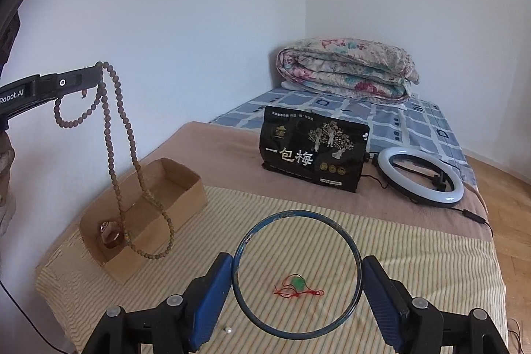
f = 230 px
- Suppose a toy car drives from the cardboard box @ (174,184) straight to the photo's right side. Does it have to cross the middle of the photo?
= yes
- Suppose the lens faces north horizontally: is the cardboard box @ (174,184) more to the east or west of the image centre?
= west
